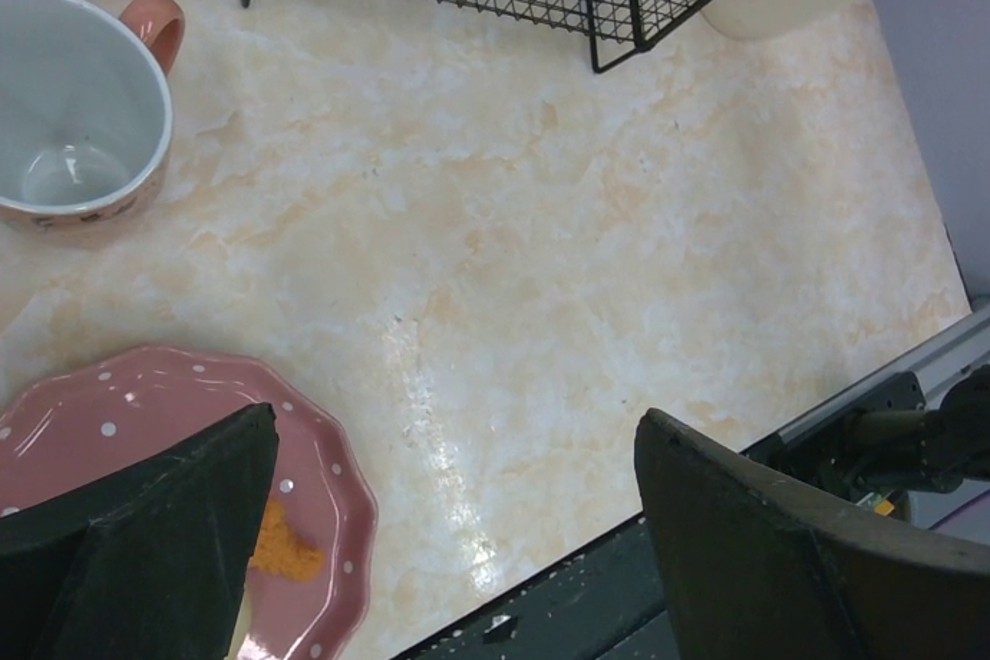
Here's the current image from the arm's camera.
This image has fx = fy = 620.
**Would a person facing the camera need to reach to their right to get the pink plate @ column 111, row 412?**
yes

**Does the mug @ column 30, row 86 come after or before the image centre in a right-to-left scan?**
after

